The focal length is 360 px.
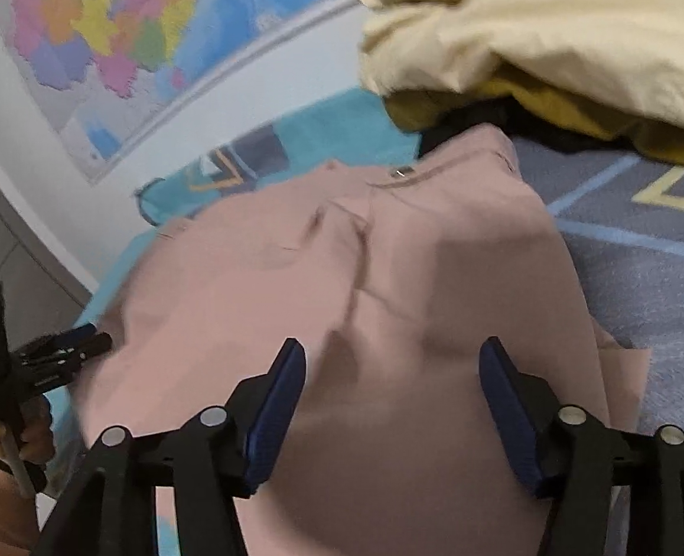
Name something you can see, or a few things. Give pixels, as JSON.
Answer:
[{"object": "grey patterned band", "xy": [683, 257]}, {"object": "wall map", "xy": [116, 9]}]

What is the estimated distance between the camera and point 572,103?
15.7 centimetres

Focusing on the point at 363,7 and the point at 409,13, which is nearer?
the point at 409,13

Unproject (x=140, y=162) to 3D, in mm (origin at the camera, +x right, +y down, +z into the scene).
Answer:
(-412, -222, 626)

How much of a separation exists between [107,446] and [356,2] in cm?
40.6

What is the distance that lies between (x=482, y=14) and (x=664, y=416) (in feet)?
0.700

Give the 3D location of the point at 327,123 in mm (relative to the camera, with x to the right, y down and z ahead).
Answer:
(-21, -186, 413)

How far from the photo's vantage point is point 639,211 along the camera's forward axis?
13.8 cm

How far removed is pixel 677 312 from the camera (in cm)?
9.9

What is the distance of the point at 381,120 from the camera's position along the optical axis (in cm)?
38.2

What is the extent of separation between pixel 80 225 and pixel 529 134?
127.2 cm

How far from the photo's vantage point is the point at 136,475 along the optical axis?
62mm

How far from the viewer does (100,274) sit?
1256 mm

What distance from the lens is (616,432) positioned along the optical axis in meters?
0.062

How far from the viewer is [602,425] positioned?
0.062 m

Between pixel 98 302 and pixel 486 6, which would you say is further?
pixel 98 302

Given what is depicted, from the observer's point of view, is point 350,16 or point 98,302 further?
point 98,302

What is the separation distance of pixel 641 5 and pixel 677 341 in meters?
0.156
